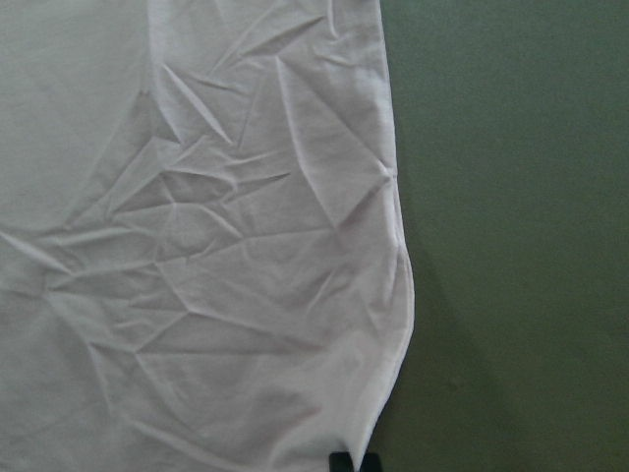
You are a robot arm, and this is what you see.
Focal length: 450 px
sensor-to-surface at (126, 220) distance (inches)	8.4
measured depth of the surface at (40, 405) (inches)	8.3
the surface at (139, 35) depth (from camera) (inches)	8.7
